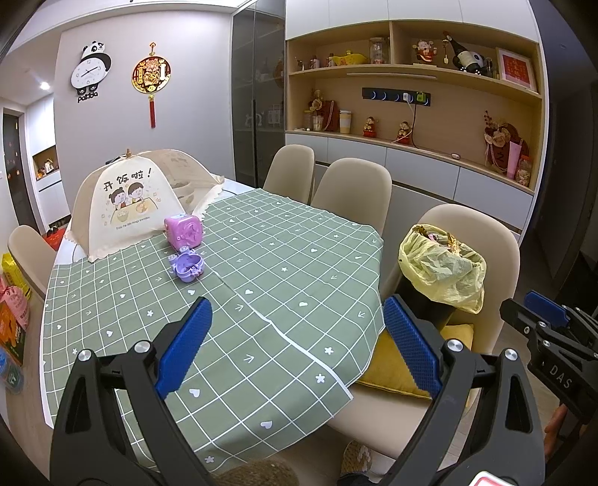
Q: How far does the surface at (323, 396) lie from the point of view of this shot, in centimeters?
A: 26.3 cm
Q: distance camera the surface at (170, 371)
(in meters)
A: 0.064 m
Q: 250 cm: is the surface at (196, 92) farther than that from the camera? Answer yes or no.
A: no
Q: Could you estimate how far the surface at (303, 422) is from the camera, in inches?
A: 9.5 in
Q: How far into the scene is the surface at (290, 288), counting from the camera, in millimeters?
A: 441 mm
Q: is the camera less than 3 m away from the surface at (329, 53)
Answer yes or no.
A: yes
